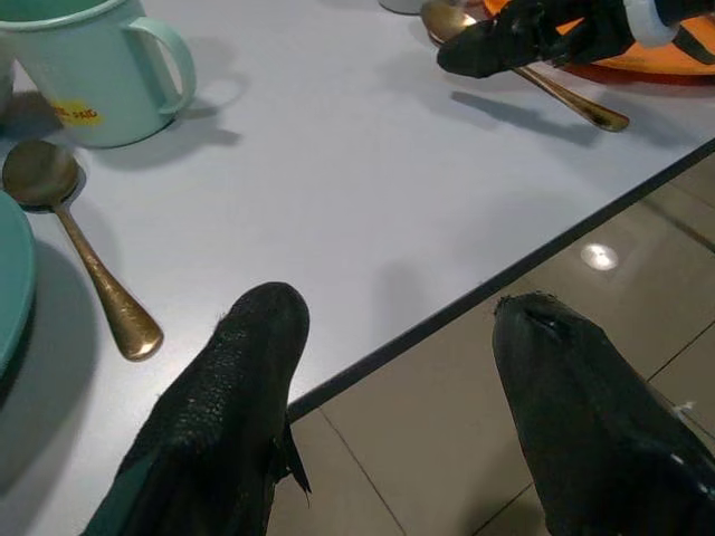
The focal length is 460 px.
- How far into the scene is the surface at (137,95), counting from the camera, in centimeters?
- 27.4 cm.
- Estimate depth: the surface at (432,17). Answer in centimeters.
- 35.2 cm.
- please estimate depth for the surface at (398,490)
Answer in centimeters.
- 81.7 cm.
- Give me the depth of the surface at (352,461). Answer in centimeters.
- 84.3 cm.
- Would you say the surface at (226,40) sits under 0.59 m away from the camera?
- Yes.
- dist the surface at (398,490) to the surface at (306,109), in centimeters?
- 72.1 cm.
